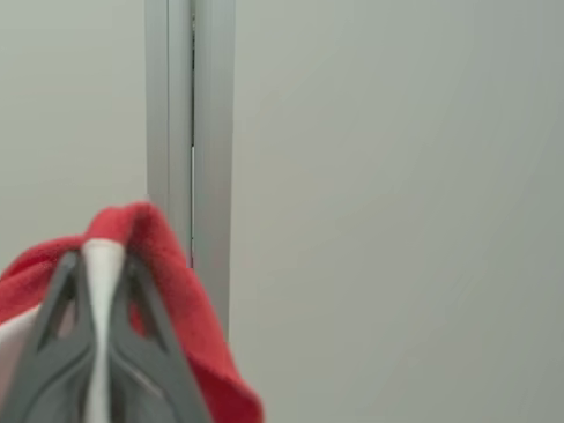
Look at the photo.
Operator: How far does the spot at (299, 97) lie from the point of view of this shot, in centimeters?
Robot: around 45.6 centimeters
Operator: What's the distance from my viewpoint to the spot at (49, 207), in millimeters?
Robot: around 471 millimeters
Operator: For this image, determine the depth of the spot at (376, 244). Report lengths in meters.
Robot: around 0.467 meters
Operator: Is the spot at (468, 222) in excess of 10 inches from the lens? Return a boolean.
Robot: true
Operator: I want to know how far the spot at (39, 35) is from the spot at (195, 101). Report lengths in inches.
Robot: around 5.7 inches
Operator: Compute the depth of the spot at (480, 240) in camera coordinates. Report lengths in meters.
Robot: around 0.464 meters
